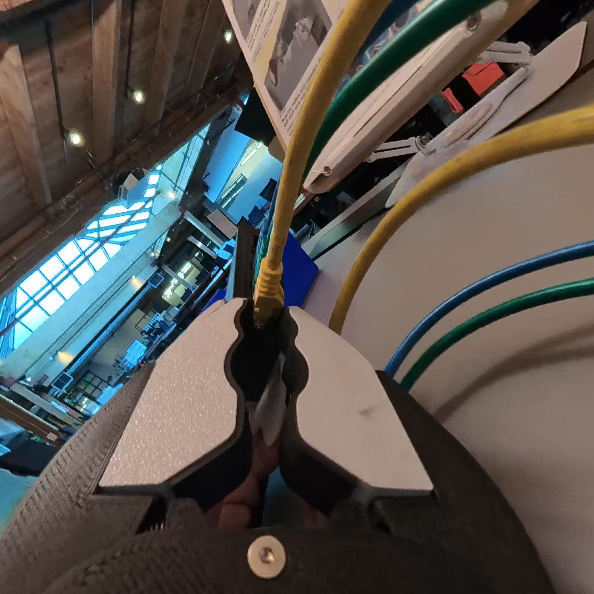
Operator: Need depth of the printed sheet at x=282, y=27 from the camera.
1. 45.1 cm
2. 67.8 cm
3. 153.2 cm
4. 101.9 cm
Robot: 1
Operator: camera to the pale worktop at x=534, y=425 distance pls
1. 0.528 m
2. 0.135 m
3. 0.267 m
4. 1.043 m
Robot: 2
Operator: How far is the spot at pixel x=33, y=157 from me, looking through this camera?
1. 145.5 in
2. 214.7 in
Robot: 1
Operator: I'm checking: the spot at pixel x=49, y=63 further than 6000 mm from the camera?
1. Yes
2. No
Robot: 2
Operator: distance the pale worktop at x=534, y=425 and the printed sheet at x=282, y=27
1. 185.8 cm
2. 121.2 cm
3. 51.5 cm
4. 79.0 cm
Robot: 3
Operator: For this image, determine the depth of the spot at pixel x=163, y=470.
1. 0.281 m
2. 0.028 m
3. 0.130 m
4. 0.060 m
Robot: 4
